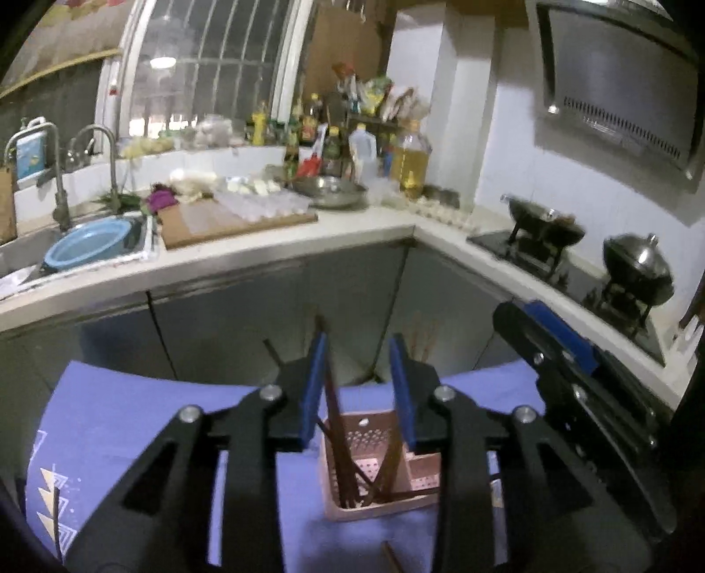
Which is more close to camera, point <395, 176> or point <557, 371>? Point <557, 371>
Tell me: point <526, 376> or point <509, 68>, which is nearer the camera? Point <526, 376>
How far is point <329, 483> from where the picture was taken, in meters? 0.182 m
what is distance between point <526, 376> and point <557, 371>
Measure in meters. 0.500 m
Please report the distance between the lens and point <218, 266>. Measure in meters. 0.475 m
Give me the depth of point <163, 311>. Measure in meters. 0.435 m
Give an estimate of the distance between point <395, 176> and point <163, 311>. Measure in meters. 0.859 m
